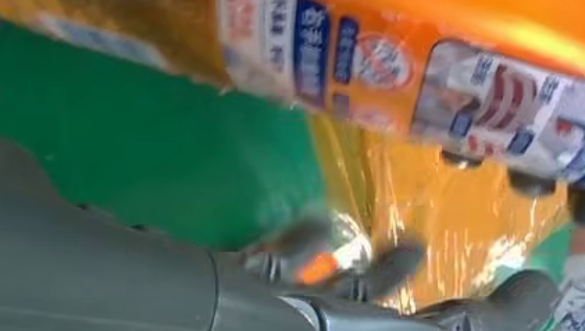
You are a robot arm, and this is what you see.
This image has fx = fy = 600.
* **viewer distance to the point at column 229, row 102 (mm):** 310
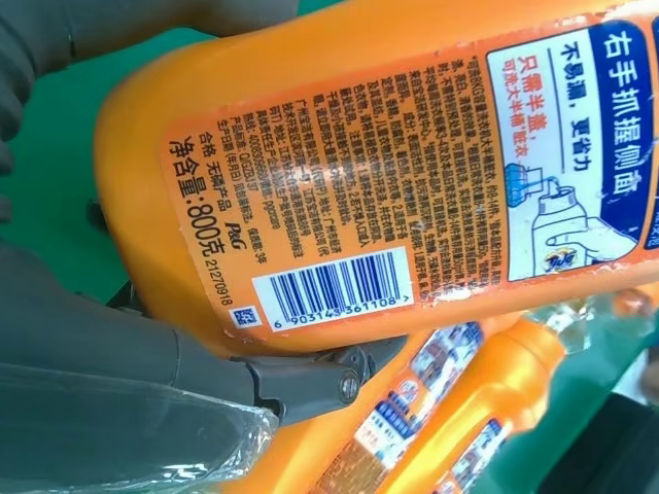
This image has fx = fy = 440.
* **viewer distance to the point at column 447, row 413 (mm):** 321
